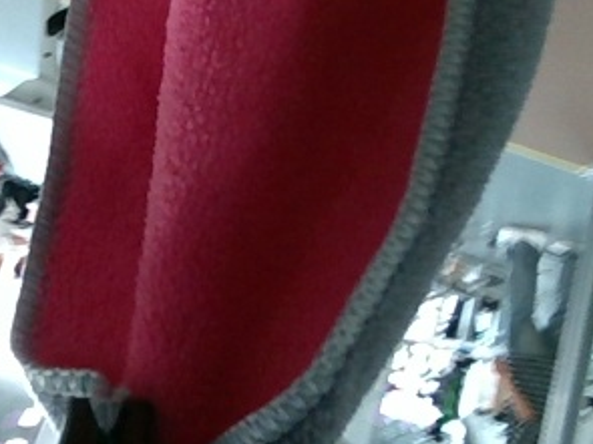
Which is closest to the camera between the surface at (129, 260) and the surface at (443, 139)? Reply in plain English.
In the comparison between the surface at (129, 260) and the surface at (443, 139), the closer to the camera is the surface at (443, 139).
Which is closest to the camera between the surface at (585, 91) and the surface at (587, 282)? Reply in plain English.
In the comparison between the surface at (585, 91) and the surface at (587, 282), the closer to the camera is the surface at (585, 91).
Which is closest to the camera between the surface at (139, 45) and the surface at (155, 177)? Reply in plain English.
In the comparison between the surface at (139, 45) and the surface at (155, 177), the closer to the camera is the surface at (155, 177).
